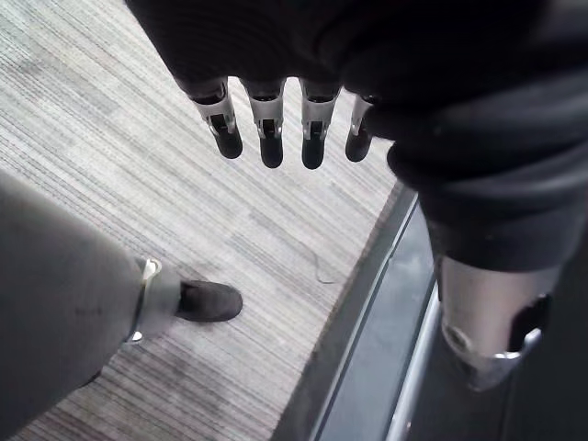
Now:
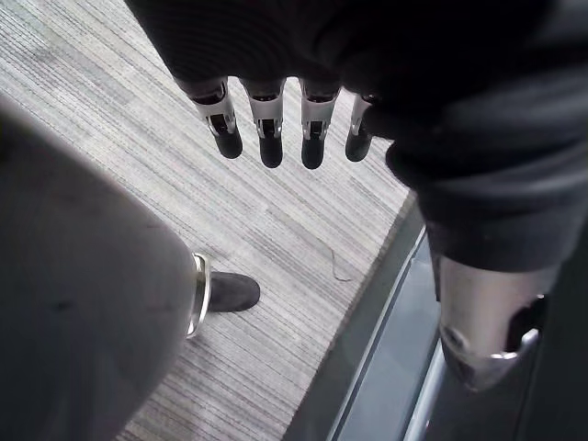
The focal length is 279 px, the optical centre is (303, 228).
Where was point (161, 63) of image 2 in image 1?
[145, 75]
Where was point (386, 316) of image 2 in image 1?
[366, 314]
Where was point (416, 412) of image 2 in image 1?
[397, 407]
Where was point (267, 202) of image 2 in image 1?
[250, 207]
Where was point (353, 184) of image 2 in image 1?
[334, 189]
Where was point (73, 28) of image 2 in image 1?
[58, 42]
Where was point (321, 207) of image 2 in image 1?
[303, 212]
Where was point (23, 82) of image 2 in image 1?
[7, 93]
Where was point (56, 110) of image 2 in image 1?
[39, 120]
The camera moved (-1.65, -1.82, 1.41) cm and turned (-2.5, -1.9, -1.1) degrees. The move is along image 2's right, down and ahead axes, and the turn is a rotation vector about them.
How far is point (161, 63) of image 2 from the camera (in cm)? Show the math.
Match in image 1: (145, 75)
Lens distortion: small
With the camera's turn undone = (145, 75) rotated by (2.5, 1.9, 1.1) degrees = (156, 59)
Shift in x = 156 − 161 = -5 px, too small to triangulate
Depth ≈ 59.5 cm
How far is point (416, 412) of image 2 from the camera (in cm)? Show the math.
Match in image 1: (397, 407)
Lens distortion: small
With the camera's turn undone = (397, 407) rotated by (2.5, 1.9, 1.1) degrees = (401, 394)
Shift in y = 394 − 412 = -18 px
Pixels from centre = 394 − 228 = 166 px
Depth = (focal length × move down − pixels from centre × move ahead) ÷ shift = (279 × (-1.82) − 166 × 1.41) ÷ (-18) = (-507.78 − 234.06) ÷ (-18) = -741.84 ÷ (-18) = 41.2 cm
